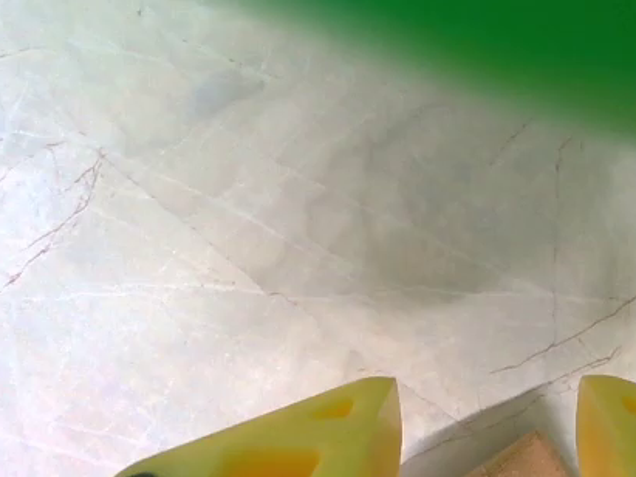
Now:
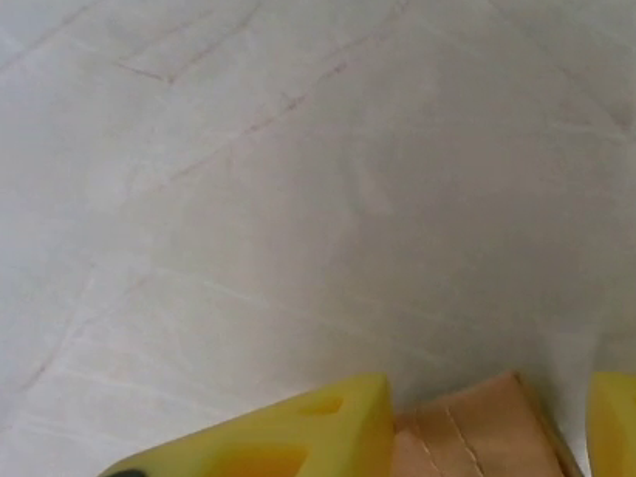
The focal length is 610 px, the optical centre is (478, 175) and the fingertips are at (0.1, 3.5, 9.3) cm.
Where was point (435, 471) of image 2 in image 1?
out of view
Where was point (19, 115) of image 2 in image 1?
out of view
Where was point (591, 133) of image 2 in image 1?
[237, 291]
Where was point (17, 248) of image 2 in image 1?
out of view
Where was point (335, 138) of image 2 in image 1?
[47, 304]
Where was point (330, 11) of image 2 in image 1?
[33, 207]
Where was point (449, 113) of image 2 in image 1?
[129, 281]
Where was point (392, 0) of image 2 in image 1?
[77, 197]
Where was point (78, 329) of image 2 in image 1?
out of view
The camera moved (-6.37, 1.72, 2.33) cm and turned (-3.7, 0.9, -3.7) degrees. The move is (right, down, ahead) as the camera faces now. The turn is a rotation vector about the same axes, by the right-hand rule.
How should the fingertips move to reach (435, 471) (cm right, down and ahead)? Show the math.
Same point in image 1: out of view, so can't triangulate
Estimated depth ≈ 9.1 cm
Right of the camera = (x - centre x) * depth / focal length = (435 - 478) * 9.1 / 610 = -0.6 cm
Down from the camera = (y - centre y) * depth / focal length = (471 - 175) * 9.1 / 610 = 4.4 cm
Offset = (right, down, depth) - fingertips = (-0.6, 4.4, 9.1) - (0.1, 3.5, 9.3) = (-0.7, 0.9, -0.2) cm
Between the fingers? yes
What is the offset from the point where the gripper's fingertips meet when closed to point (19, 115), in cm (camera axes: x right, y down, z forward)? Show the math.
Same point in image 1: out of view, so can't triangulate
Estimated depth ≈ 9.4 cm
Right of the camera = (x - centre x) * depth / focal length = (19 - 478) * 9.4 / 610 = -7.1 cm
Down from the camera = (y - centre y) * depth / focal length = (115 - 175) * 9.4 / 610 = -0.9 cm
Offset = (right, down, depth) - fingertips = (-7.1, -0.9, 9.4) - (0.1, 3.5, 9.3) = (-7.2, -4.4, 0.1) cm
Between the fingers? no
